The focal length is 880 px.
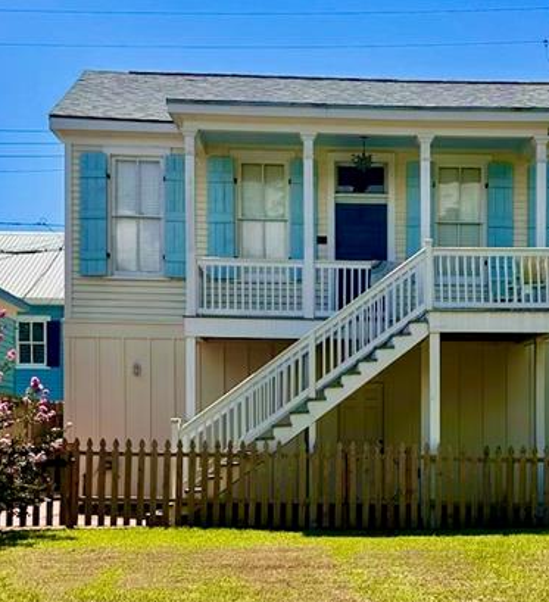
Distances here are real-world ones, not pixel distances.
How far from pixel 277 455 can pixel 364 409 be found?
12.7ft

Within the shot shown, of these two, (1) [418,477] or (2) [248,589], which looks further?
(1) [418,477]

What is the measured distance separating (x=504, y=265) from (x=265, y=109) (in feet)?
13.9

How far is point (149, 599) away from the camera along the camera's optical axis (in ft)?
22.4

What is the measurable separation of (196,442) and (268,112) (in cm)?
492

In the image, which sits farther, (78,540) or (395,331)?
(395,331)

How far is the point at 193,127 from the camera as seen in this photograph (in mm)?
13311

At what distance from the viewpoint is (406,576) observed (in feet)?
25.4

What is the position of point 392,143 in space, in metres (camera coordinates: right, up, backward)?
(1.92, 2.57, -14.24)

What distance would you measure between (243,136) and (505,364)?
5.74 metres

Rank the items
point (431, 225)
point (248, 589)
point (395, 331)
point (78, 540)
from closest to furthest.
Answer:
point (248, 589), point (78, 540), point (395, 331), point (431, 225)

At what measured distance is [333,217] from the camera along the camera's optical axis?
1465 centimetres

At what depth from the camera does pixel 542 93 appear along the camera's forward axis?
51.5ft

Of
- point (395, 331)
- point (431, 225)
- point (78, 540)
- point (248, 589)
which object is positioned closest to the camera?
point (248, 589)

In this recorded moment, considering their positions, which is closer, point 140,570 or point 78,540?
point 140,570

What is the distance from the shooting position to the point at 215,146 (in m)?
14.4

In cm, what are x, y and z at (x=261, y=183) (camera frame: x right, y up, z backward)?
(-21, 195, -1467)

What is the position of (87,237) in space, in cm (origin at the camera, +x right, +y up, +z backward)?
(-293, 101, -1438)

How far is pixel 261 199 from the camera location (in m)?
14.7

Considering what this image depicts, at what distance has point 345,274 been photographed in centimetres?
1386

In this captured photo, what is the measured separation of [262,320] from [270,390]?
1.45 m

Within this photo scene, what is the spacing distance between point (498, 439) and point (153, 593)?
8.88m

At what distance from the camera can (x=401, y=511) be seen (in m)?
11.0
